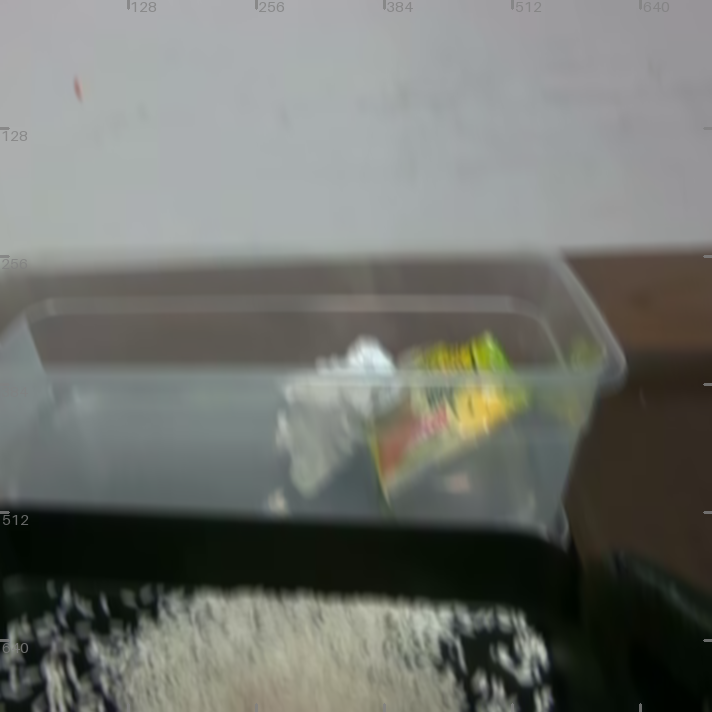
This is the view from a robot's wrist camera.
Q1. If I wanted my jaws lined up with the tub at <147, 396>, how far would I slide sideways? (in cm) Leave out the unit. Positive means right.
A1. -6.1

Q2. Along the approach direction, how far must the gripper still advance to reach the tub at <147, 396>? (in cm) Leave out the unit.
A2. 16.9

